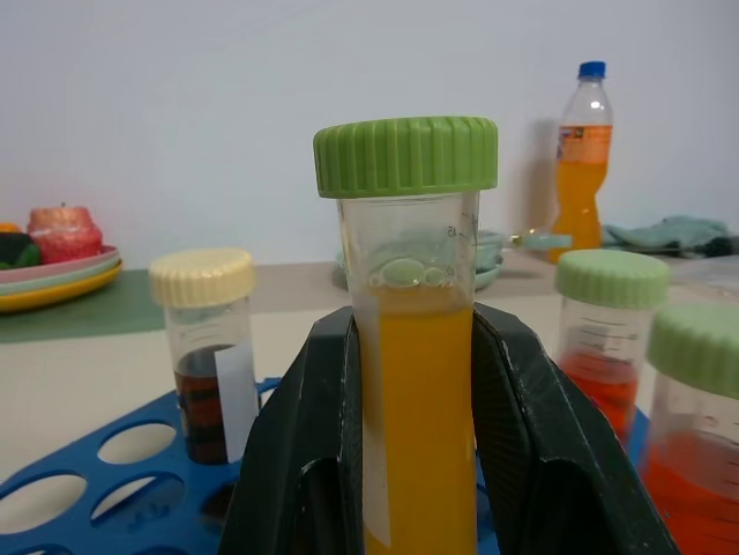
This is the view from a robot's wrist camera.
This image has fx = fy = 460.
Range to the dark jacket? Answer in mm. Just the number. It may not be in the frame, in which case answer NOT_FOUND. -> NOT_FOUND
Find a green-capped yellow tube and give the pixel. It may not be in the frame, in which case answer NOT_FOUND. -> (410,383)
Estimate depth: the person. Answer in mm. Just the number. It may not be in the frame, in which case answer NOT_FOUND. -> NOT_FOUND
Quick one: depth of the surface at (394,500)? Answer in mm. Just the number. -> 92
Can you measure the surface at (671,399) to the surface at (719,491)? Answer in mm. Just the number. -> 21
Find a dark tube and give the pixel. It may not be in the frame, in which case answer NOT_FOUND. -> (206,353)
